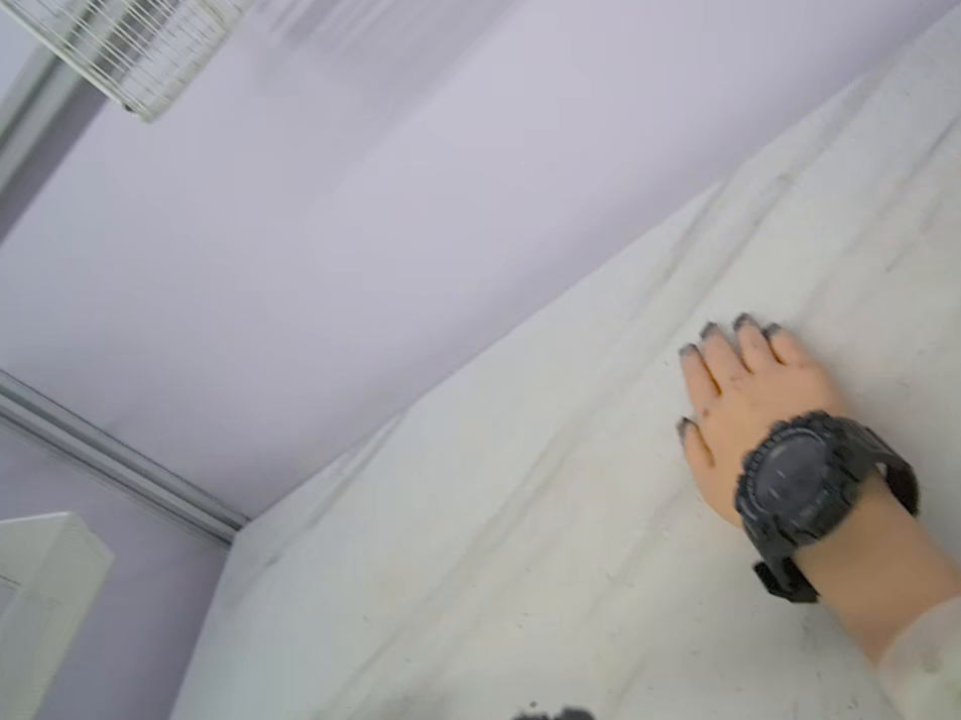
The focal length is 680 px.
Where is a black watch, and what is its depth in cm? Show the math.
Position in the image: (802, 490)
Opposite edges: (755, 546), (880, 440)
Apparent span = √((880 - 755)² + (546 - 440)²) = 164 px
Physical span ≈ 6.5 cm
Distance = focal length · physical span / apparent span = 680 · 6.5 / 164 = 27.0 cm
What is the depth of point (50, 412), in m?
0.733
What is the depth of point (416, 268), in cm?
63.2
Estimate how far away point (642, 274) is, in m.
0.554
